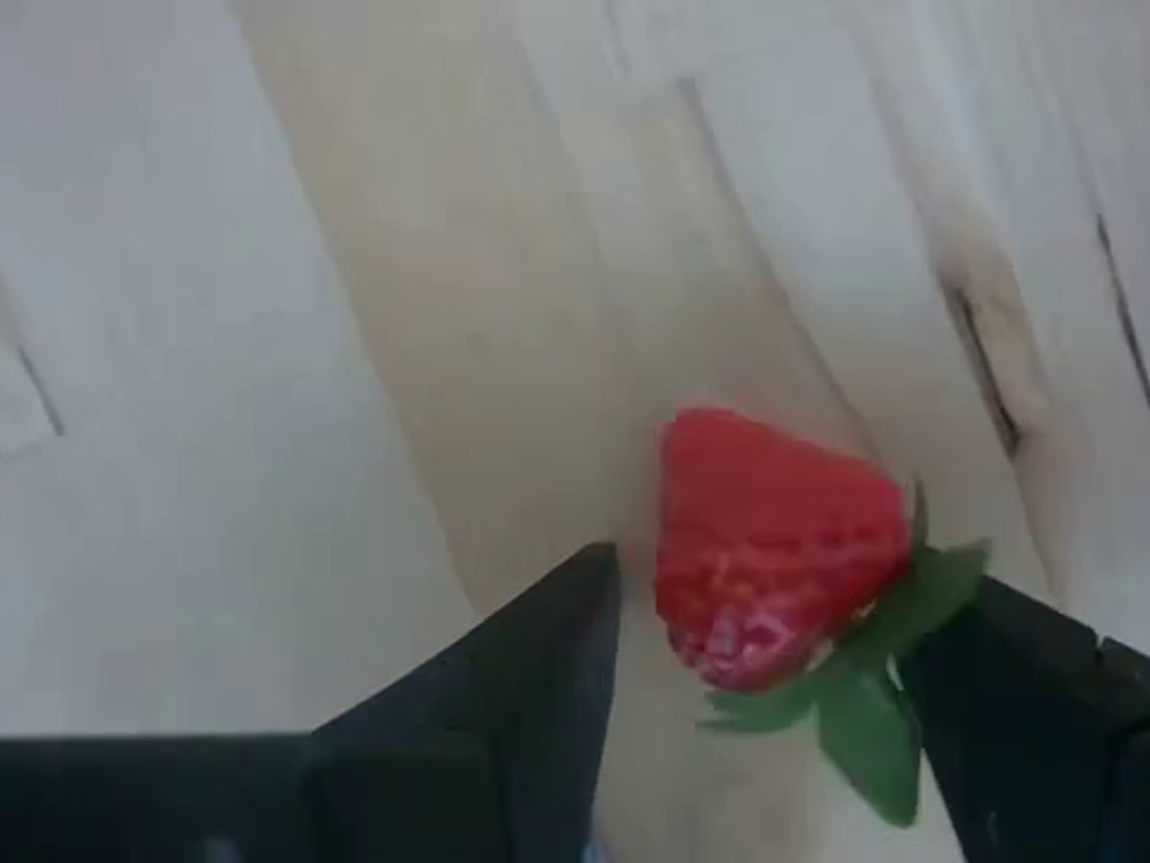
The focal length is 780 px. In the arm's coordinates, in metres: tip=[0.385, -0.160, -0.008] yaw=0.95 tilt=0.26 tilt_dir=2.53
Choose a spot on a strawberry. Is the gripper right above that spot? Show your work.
Strawberry: at (775, 552)
Spot straight below the gripper: (755, 567)
Error right in the picture ~ 0.000 m
Error up in the picture ~ 0.006 m
Picture right, in the arm's axes = (cos(yaw), sin(yaw)) = (cos(0.95), sin(0.95)) = (0.582, 0.813)
Picture up, in the arm's axes = (-sin(yaw), cos(yaw)) = (-0.813, 0.582)
Move = error right * picture right + error up * picture up = 0.000 * (0.582, 0.813) + 0.006 * (-0.813, 0.582) = (-0.005, 0.003) m
Target = tip + move = (0.385, -0.160) + (-0.005, 0.003) = (0.380, -0.157) m
Distance to move = sqrt((-0.005)**2 + 0.003**2) = 0.006 m
Lined up (within 0.02 m)? 0.006 < 0.02, so yes
